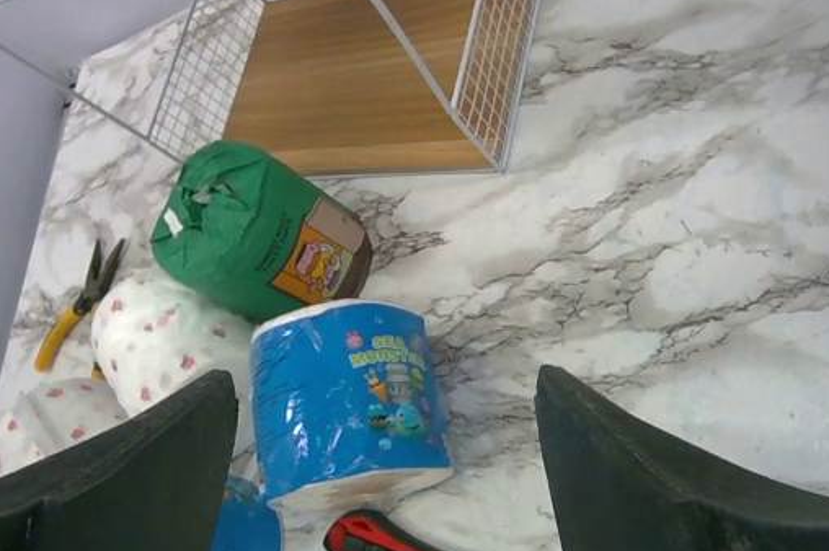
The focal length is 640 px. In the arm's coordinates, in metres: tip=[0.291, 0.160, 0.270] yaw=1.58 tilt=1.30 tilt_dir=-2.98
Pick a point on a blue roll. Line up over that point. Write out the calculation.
Blue roll: pixel (348, 411)
Going straight down, the gripper lands at: (630, 484)
Gap right in the image: about -0.119 m
Gap up in the image: about 0.037 m
Image right, in the arm's axes = (cos(yaw), sin(yaw)) = (cos(1.58), sin(1.58)) = (-0.009, 1.000)
Image up, in the arm's axes = (-sin(yaw), cos(yaw)) = (-1.000, -0.009)
Move = gap right * image right + gap up * image up = -0.119 * (-0.009, 1.000) + 0.037 * (-1.000, -0.009) = (-0.036, -0.119) m
Goal = tip + move = (0.291, 0.160) + (-0.036, -0.119) = (0.255, 0.041) m
Length of the move = sqrt((-0.036)^2 + (-0.119)^2) = 0.124 m
Lined up before moving (within 0.02 m)? 0.124 >= 0.02, so no
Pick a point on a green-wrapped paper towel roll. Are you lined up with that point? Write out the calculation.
Green-wrapped paper towel roll: pixel (250, 235)
Going straight down, the gripper lands at: (630, 484)
Gap right in the image: about -0.180 m
Gap up in the image: about 0.149 m
Image right, in the arm's axes = (cos(yaw), sin(yaw)) = (cos(1.58), sin(1.58)) = (-0.009, 1.000)
Image up, in the arm's axes = (-sin(yaw), cos(yaw)) = (-1.000, -0.009)
Move = gap right * image right + gap up * image up = -0.180 * (-0.009, 1.000) + 0.149 * (-1.000, -0.009) = (-0.147, -0.181) m
Goal = tip + move = (0.291, 0.160) + (-0.147, -0.181) = (0.144, -0.021) m
Length of the move = sqrt((-0.147)^2 + (-0.181)^2) = 0.233 m
Lined up (within 0.02 m)? 0.233 >= 0.02, so no
